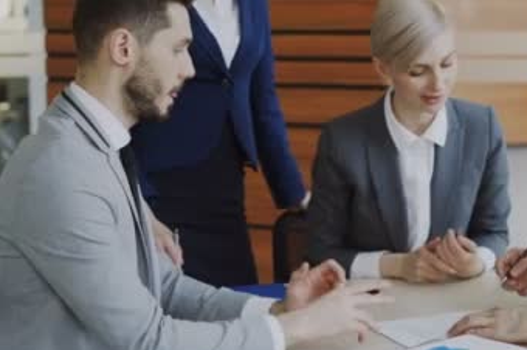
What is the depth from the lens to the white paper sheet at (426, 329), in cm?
244.5
